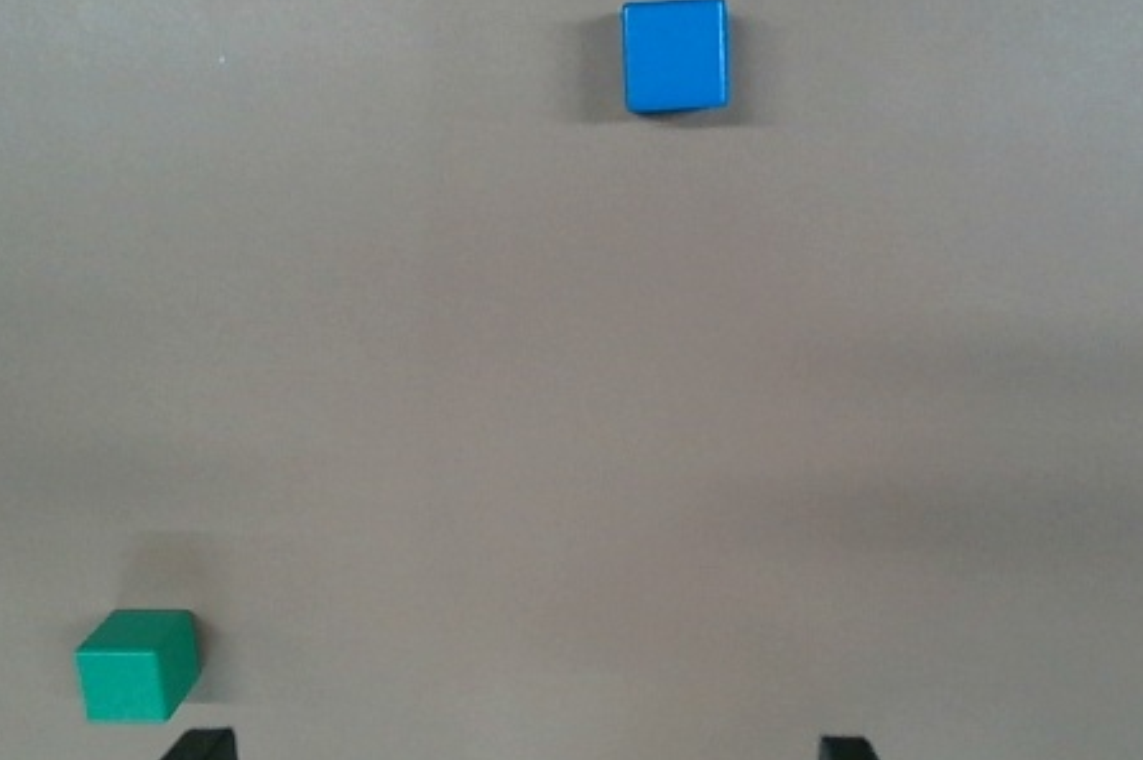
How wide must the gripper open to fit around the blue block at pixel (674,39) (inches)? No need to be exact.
2 inches wide.
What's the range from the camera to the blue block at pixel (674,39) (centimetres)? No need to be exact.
The depth is 47 centimetres.
